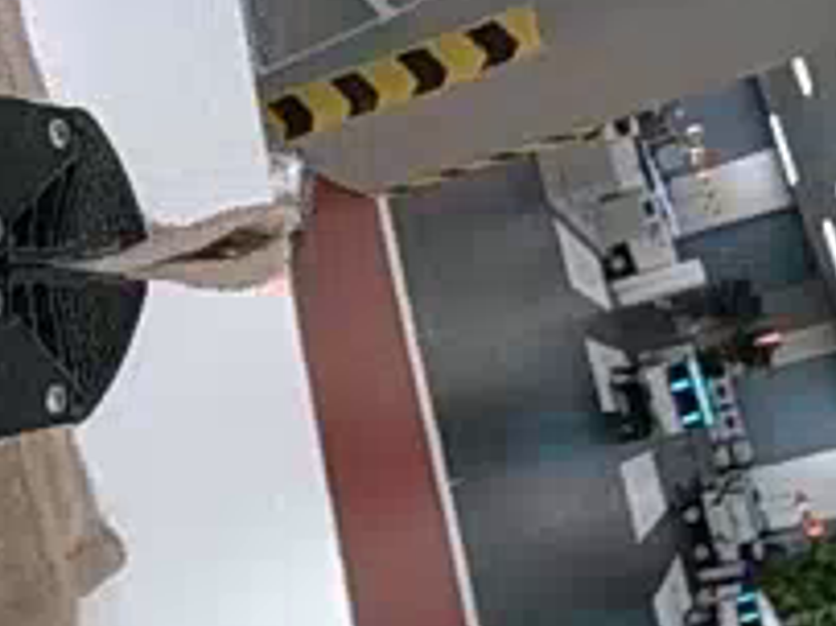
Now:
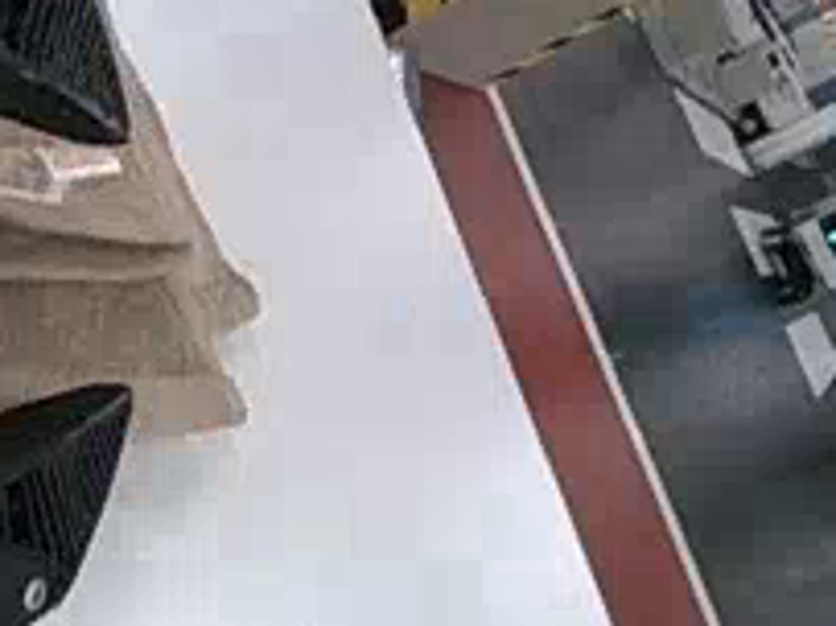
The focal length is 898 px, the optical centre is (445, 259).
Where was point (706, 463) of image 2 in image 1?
[523, 590]
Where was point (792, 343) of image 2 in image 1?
[624, 480]
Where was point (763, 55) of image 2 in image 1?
[641, 202]
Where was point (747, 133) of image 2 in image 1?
[615, 271]
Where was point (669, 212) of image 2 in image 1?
[529, 340]
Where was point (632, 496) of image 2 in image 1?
out of view
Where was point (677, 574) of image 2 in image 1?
out of view
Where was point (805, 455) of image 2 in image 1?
[619, 593]
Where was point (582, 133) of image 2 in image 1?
[460, 254]
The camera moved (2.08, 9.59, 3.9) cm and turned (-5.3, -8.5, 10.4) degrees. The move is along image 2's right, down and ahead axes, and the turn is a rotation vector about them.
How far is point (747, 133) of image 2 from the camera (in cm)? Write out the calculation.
In image 1: (615, 271)
Lens distortion: small
Corrected for the turn = (615, 271) rotated by (5.3, 8.5, -10.4) degrees = (750, 142)
Shift in y = 142 - 133 = 9 px, too small to triangulate
Depth ~ 867.0 cm
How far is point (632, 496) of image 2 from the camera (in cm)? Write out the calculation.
In image 1: out of view, so can't triangulate
Depth ~ 277.3 cm
